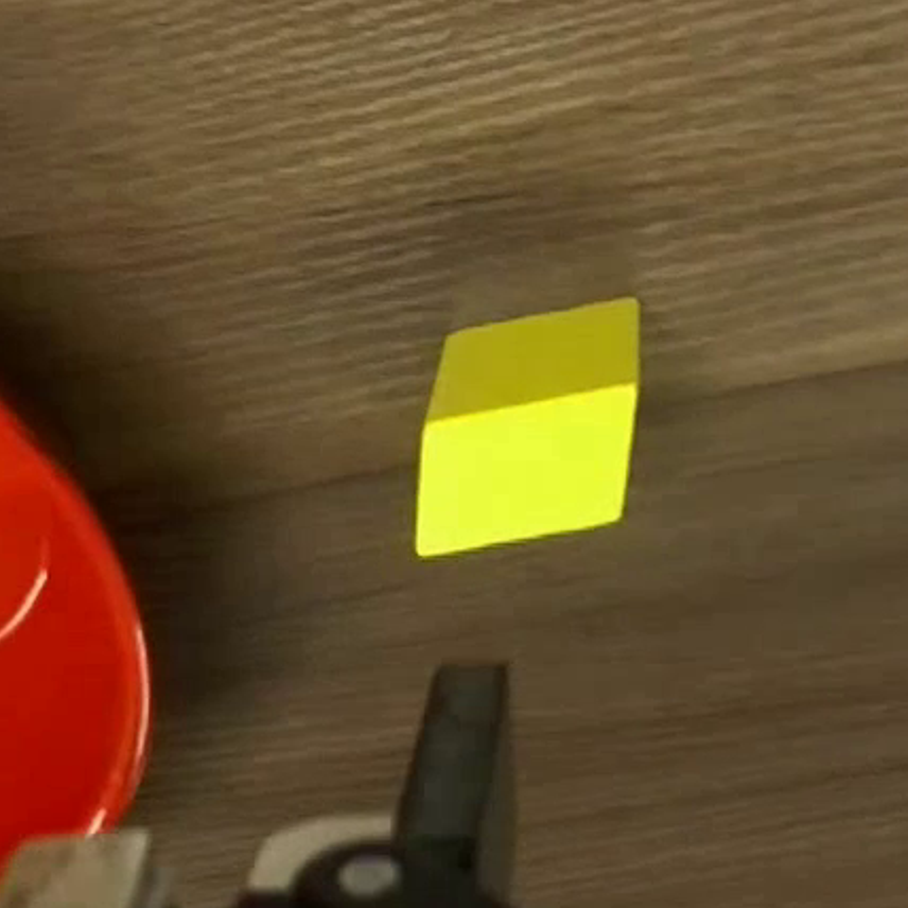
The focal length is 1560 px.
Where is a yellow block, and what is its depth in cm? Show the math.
Location: (525, 446)
Edges: (425, 427), (631, 427)
Apparent size = 631 - 425 = 206 px
Real size: about 3.5 cm
Depth = focal length * real size / apparent size = 1560 * 3.5 / 206 = 26.5 cm
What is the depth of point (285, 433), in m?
0.32
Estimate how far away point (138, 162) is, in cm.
29.1
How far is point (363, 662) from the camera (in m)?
0.35
